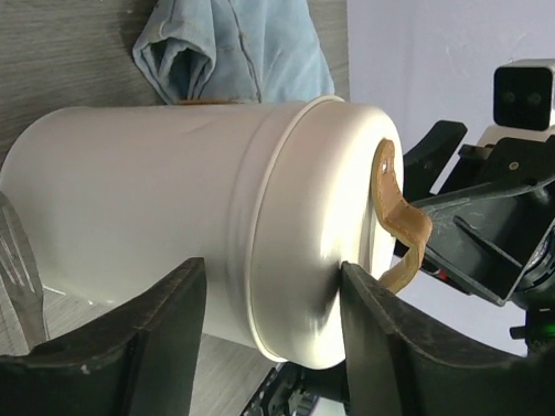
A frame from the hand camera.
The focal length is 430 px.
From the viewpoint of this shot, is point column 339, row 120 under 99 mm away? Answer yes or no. no
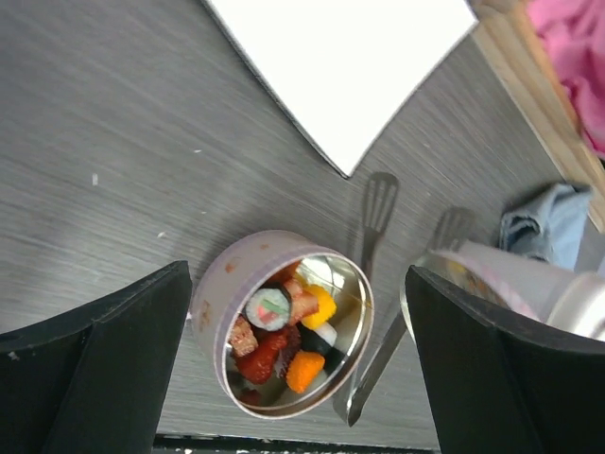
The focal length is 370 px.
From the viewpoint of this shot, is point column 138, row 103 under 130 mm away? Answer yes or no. no
